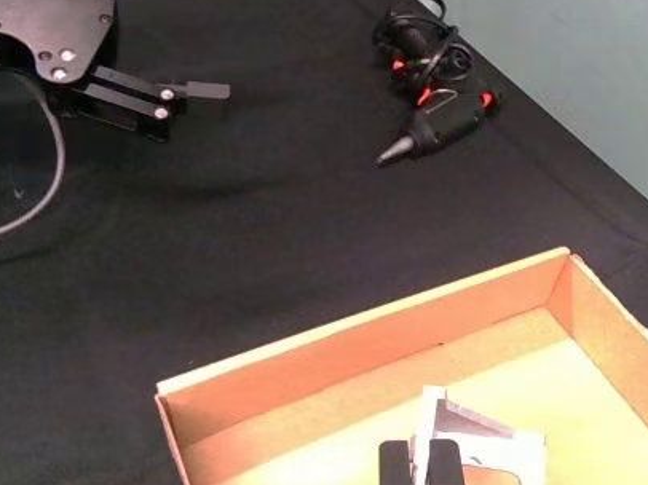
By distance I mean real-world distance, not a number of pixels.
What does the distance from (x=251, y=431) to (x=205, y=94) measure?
0.145 m

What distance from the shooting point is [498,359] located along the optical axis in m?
0.301

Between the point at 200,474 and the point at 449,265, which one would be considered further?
the point at 449,265

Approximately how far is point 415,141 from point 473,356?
157 millimetres

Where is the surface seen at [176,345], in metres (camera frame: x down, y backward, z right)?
(0.047, -0.296, -0.068)

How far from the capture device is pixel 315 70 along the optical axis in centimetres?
47.3

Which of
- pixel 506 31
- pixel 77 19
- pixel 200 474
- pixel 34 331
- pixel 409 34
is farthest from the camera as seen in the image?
pixel 506 31

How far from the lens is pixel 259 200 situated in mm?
369

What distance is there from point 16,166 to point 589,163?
36.2cm

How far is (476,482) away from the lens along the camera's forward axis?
25.5 cm

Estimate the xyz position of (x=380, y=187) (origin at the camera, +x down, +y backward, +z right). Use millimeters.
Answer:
(-34, -386, 35)

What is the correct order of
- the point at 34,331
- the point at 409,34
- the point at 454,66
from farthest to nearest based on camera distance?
1. the point at 409,34
2. the point at 454,66
3. the point at 34,331

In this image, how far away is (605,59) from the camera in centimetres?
73.7

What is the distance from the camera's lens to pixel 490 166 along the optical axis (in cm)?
41.0

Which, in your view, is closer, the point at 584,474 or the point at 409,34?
the point at 584,474

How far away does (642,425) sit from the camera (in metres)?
0.280

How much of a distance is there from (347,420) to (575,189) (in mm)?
229

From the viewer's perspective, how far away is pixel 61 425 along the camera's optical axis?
266mm

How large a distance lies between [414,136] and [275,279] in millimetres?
140

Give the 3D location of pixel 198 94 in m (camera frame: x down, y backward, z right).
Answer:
(-0.064, -0.275, -0.054)

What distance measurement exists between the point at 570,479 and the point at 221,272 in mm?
192

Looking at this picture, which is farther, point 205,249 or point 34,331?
point 205,249

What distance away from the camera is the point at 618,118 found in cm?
74.2
